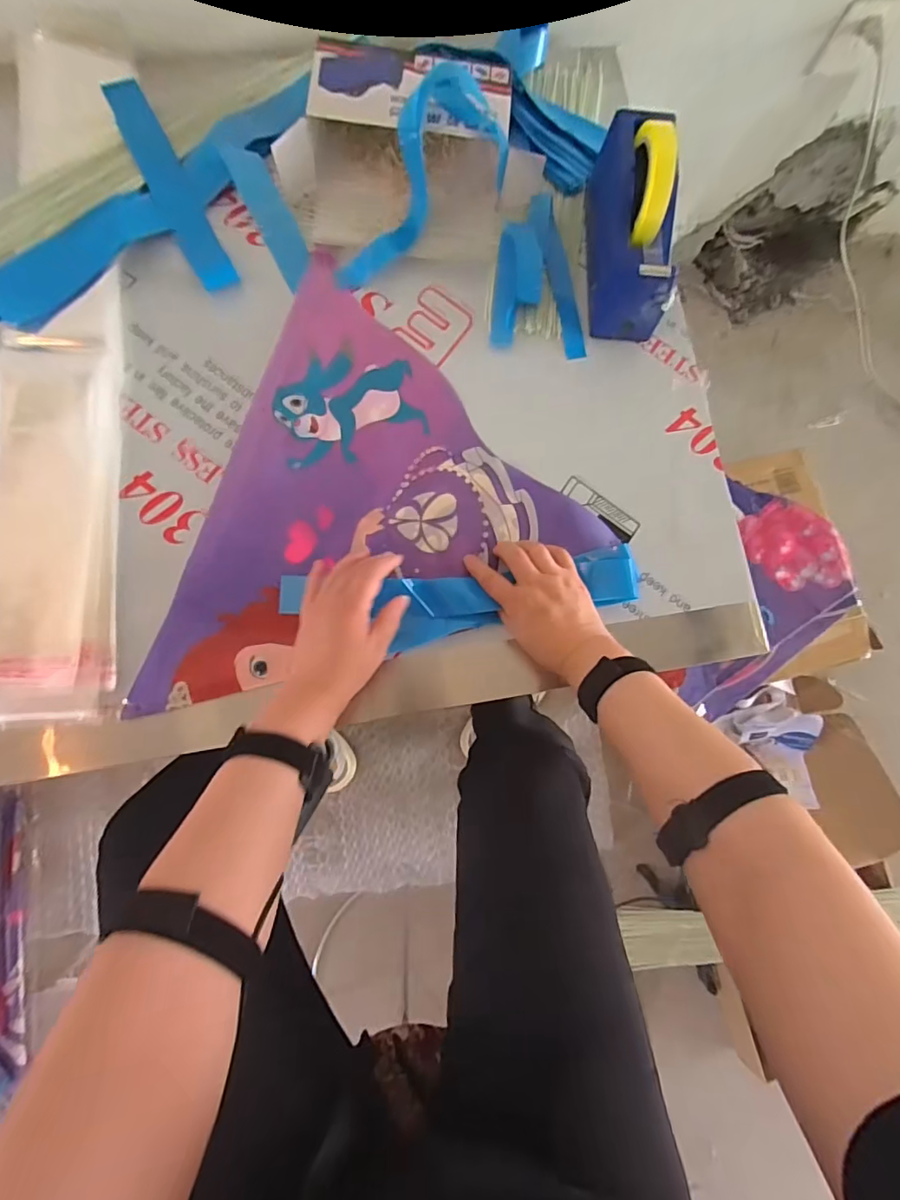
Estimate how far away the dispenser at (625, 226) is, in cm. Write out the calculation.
Endpoints: (634, 109), (626, 341)
Real size ≈ 24.7 cm
Size in the image = √((634 − 626)² + (341 − 109)²) = 232 px
Focal length ≈ 530 px
Distance = focal length × real size / size in the image = 530 × 24.7 / 232 = 56.4 cm
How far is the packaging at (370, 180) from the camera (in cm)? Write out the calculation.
Endpoints: (271, 157), (541, 159)
Real size ≈ 29.7 cm
Size in the image = √((541 − 271)² + (159 − 157)²) = 270 px
Distance = focal length × real size / size in the image = 530 × 29.7 / 270 = 58.3 cm
